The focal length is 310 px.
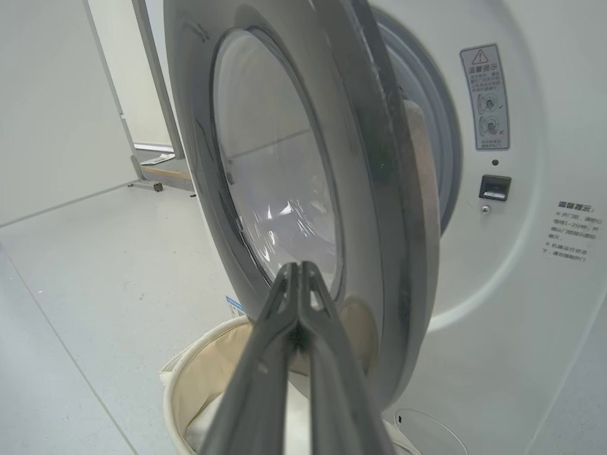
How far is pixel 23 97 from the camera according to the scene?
150.1cm

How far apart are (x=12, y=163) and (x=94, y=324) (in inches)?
48.76

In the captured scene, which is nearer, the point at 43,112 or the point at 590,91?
the point at 590,91

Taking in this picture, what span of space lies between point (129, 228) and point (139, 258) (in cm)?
37.6

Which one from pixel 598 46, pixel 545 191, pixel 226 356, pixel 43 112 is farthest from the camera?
pixel 43 112

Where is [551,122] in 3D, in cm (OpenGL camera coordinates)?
(18.0, 7.7, -22.3)

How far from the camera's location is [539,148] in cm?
23.9

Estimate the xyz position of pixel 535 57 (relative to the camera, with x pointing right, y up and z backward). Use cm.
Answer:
(16.2, 11.9, -21.2)

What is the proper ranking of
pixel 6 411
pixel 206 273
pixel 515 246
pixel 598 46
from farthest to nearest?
1. pixel 206 273
2. pixel 6 411
3. pixel 515 246
4. pixel 598 46

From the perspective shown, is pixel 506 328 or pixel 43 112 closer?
pixel 506 328

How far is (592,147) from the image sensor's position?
0.212m

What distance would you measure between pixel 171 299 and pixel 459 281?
906mm

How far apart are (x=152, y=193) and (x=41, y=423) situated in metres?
1.621

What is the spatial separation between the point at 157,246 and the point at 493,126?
4.453 ft

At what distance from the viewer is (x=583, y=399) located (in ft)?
1.862

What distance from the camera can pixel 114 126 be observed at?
6.038 feet

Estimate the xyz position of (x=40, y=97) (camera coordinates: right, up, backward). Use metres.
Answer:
(-1.380, 0.684, -1.552)

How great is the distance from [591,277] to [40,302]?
1423mm

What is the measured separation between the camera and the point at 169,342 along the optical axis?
827mm

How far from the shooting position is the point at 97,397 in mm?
681

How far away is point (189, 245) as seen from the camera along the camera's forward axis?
1328mm

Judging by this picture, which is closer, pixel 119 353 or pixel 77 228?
pixel 119 353

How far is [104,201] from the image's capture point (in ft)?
6.514
